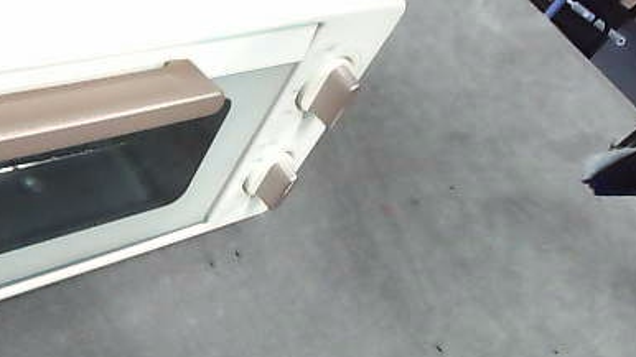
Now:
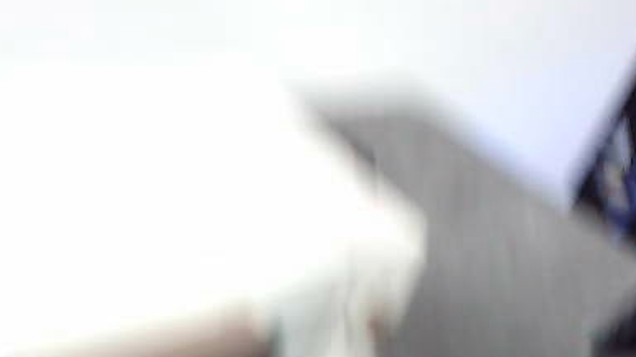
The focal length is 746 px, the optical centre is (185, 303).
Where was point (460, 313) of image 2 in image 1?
[402, 88]
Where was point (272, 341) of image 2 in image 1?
[218, 104]
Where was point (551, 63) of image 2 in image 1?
out of view
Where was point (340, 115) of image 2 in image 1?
out of view
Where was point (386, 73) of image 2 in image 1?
out of view
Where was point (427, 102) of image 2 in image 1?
out of view
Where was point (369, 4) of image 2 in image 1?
out of view
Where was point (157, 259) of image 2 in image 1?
out of view
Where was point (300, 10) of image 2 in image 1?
out of view
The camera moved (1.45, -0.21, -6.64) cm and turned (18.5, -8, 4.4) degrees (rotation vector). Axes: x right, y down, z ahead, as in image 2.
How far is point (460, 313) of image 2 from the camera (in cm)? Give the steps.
In image 1: (402, 88)
Lens distortion: small
Corrected for the turn = (402, 88) rotated by (-18.5, 8, -4.4) degrees = (501, 310)
Parallax in x = 501 - 460 = 41 px
Pixels from centre = 501 - 185 = 316 px
Depth = (focal length * move right - pixels from centre * move ahead) / parallax = (746 * 1.45 - 316 * (-6.64)) / 41 = (1081.7 - (-2098.24)) / 41 = 3179.94 / 41 = 77.6 cm
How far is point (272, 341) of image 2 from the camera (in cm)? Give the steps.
In image 1: (218, 104)
Lens distortion: small
Corrected for the turn = (218, 104) rotated by (-18.5, 8, -4.4) degrees = (316, 343)
Parallax in x = 316 - 272 = 44 px
Pixels from centre = 316 - 185 = 131 px
Depth = (focal length * move right - pixels from centre * move ahead) / parallax = (746 * 1.45 - 131 * (-6.64)) / 44 = (1081.7 - (-869.84)) / 44 = 1951.54 / 44 = 44.4 cm
